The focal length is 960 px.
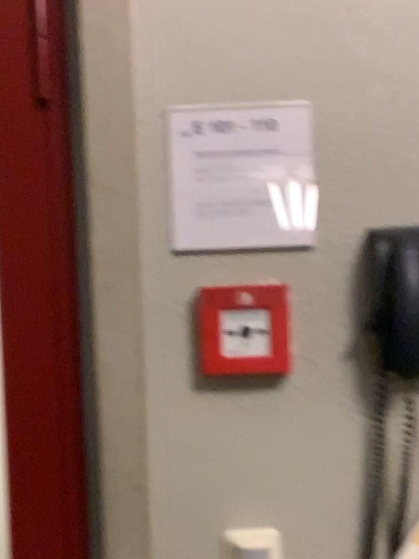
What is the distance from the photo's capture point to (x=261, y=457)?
145 cm

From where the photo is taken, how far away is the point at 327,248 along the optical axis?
4.77ft

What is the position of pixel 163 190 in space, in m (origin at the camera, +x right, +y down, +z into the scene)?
(-0.07, -0.13, 1.45)

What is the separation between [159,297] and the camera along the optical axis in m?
1.45

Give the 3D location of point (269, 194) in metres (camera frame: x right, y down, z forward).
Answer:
(0.09, -0.13, 1.45)

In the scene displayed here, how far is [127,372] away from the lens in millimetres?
1437

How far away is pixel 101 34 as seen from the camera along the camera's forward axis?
1.45 meters

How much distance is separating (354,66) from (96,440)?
680 millimetres

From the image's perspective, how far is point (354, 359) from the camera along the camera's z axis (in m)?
1.45

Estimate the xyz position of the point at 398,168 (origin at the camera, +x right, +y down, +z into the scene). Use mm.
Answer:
(285, -166, 1460)

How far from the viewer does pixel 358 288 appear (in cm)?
143

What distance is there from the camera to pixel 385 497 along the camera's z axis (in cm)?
143

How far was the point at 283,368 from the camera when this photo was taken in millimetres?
1434
